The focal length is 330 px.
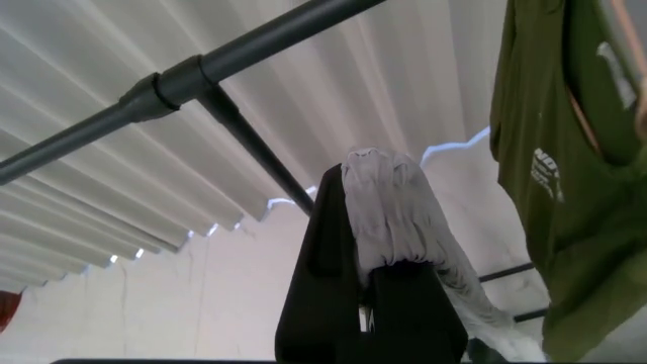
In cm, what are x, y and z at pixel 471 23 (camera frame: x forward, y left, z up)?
(94.5, -43.2, 46.2)

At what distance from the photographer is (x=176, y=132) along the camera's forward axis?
1172 mm

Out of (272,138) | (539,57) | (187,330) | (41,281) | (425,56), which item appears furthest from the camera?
(41,281)

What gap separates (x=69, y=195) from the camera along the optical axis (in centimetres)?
130.8

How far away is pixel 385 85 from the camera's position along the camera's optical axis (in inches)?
42.25

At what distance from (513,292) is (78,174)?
63.48 inches

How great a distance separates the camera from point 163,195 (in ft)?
4.684

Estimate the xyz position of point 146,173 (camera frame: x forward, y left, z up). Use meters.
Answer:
(1.282, 0.694, 0.037)

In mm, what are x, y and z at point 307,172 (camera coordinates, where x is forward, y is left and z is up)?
(1373, 61, 43)

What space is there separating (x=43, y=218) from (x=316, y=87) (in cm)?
137.6

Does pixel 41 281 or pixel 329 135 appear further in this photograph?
pixel 41 281

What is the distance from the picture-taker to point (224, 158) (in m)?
1.337

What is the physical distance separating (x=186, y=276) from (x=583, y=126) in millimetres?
1682

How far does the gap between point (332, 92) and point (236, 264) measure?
922 mm

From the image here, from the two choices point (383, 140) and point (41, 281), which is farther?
point (41, 281)

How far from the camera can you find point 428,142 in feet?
4.499

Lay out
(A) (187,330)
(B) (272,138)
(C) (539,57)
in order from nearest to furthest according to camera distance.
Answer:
(C) (539,57) < (B) (272,138) < (A) (187,330)

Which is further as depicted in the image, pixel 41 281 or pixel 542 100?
pixel 41 281

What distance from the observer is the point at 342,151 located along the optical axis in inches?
53.56

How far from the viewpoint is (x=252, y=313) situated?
1.380 m

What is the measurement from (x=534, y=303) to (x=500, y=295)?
93mm

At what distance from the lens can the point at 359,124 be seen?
1.256 m

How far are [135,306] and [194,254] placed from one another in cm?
39.2
